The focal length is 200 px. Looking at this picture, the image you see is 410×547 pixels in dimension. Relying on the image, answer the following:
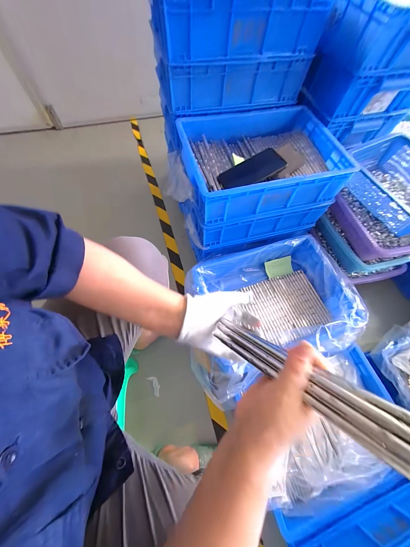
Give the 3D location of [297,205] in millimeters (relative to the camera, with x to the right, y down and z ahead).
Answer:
(262, -192, 567)

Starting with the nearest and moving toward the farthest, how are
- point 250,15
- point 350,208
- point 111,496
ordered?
point 111,496, point 250,15, point 350,208

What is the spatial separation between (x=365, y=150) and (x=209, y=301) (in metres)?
0.74

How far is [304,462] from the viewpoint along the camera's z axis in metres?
0.51

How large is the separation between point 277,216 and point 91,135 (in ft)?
4.20

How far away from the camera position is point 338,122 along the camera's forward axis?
599mm

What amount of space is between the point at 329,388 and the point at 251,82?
750 millimetres

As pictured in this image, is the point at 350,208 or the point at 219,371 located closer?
the point at 219,371

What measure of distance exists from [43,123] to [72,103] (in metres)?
0.21

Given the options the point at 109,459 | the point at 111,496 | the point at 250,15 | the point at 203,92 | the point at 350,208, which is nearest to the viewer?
the point at 111,496

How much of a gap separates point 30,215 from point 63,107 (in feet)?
4.37

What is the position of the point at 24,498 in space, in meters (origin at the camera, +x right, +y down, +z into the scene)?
(-0.130, 0.161, 0.145)

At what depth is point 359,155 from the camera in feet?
2.13

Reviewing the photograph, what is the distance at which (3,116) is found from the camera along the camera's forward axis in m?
1.06

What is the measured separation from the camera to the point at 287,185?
0.48 m

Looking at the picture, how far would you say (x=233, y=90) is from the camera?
576 millimetres

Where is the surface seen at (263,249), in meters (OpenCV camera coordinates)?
(0.181, -0.074, 0.621)

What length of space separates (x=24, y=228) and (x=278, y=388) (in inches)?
12.18

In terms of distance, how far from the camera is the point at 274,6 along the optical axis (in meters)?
0.44

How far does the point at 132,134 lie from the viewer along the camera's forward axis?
1228mm

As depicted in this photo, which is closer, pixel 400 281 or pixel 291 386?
pixel 291 386

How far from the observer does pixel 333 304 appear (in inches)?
23.93

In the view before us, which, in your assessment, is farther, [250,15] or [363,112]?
[363,112]
